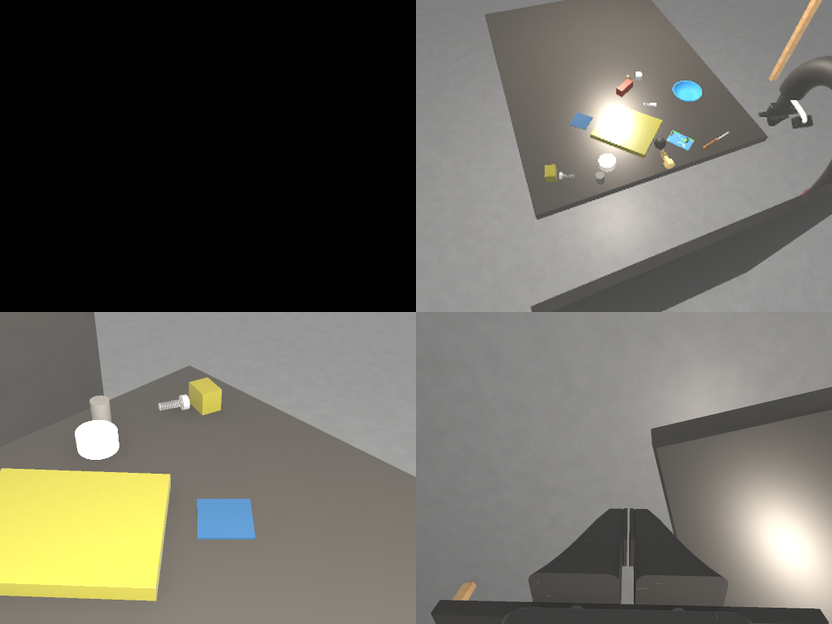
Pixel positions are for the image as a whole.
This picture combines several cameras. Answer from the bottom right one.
distance from camera to the spot at pixel column 435, row 369?
A) 89.3 centimeters B) 195.4 centimeters
A)

Guess how far the spot at pixel column 666, row 536 is from the lens.
A) 54.1 centimeters B) 26.2 centimeters C) 12.7 centimeters D) 6.1 centimeters
C)

between the spot at pixel column 514, row 426 and the spot at pixel column 461, row 513 which is further from camera
A) the spot at pixel column 514, row 426 B) the spot at pixel column 461, row 513
B)

Can you tell how far the spot at pixel column 510, row 516 is from the camera?
A) 116.8 centimeters B) 55.9 centimeters C) 26.8 centimeters D) 244.1 centimeters
A)

Could you estimate how far the spot at pixel column 662, row 443 is from the camera?
A) 76.6 centimeters B) 16.2 centimeters C) 45.6 centimeters D) 27.2 centimeters
B)

How far is it from the spot at pixel column 461, row 513 over to the spot at pixel column 514, row 426?
A) 103.4 centimeters B) 49.8 centimeters
B)

the depth at the spot at pixel column 752, row 473?
A) 31.7 centimeters B) 16.6 centimeters
B)

What's the straight distance from the spot at pixel column 666, row 536 over to the spot at pixel column 435, row 369?
A) 204.2 centimeters B) 104.9 centimeters
B)

